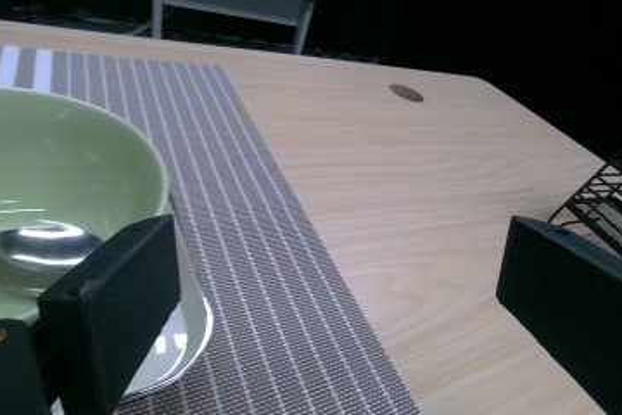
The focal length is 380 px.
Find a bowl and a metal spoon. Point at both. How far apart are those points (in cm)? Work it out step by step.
Bowl: at (35, 173), depth ≈ 17.4 cm
Metal spoon: at (35, 248), depth ≈ 15.8 cm
Gap across the image ≈ 3.5 cm
Depth gap = 17.4 - 15.8 = 1.6 cm
Straight-line distance = √(gap across the image² + depth gap²) = √(3.5² + 1.6²) = 3.8 cm
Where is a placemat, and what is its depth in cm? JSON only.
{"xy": [242, 225], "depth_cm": 23.6}
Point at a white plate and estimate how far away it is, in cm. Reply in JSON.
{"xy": [173, 341], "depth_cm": 16.7}
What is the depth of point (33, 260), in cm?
15.5
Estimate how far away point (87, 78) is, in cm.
31.0
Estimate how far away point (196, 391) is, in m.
0.157
